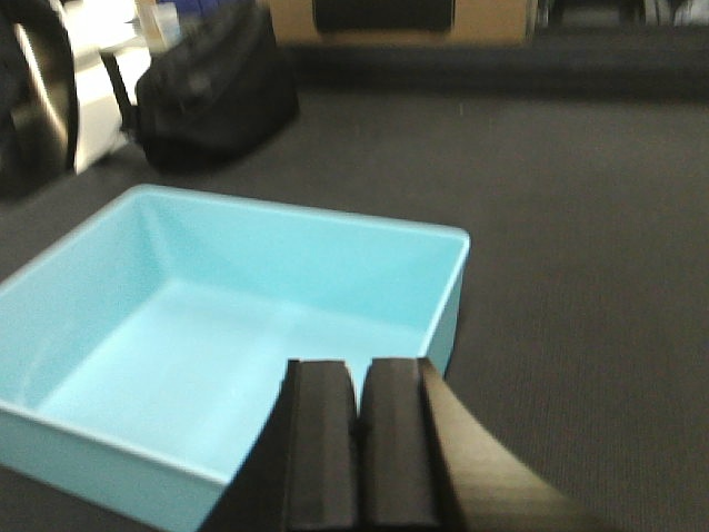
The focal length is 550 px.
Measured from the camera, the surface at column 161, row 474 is 0.294 metres away.
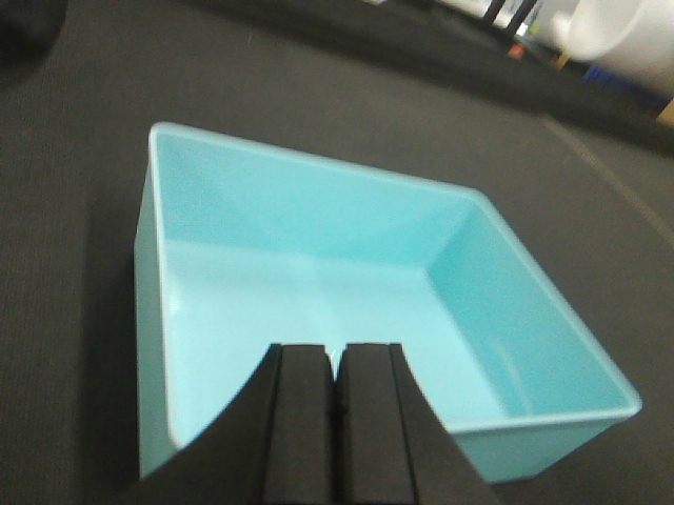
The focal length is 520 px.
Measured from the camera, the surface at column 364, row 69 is 1.000 metres away.
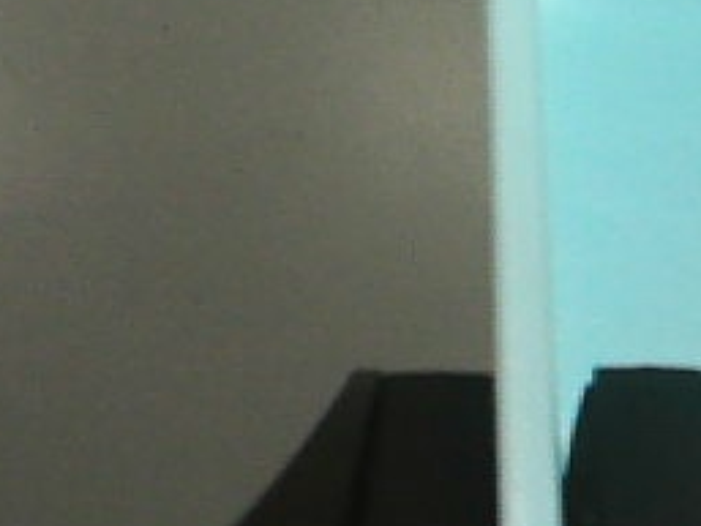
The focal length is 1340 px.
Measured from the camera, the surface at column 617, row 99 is 0.274 metres away.
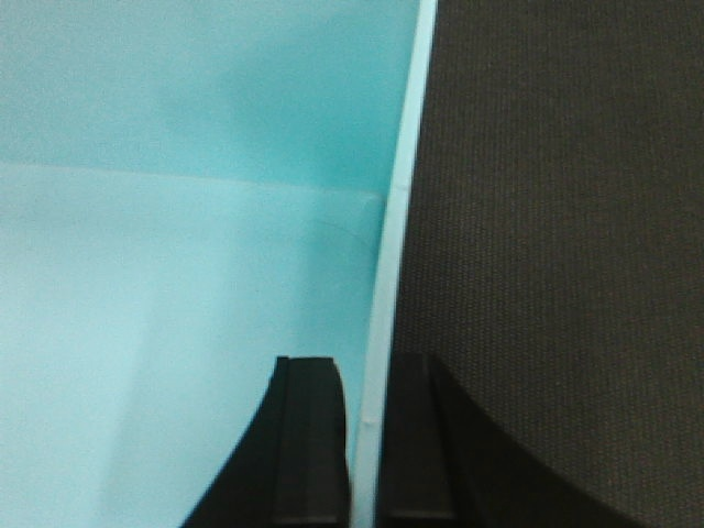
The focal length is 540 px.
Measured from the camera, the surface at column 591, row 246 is 0.226 metres away.
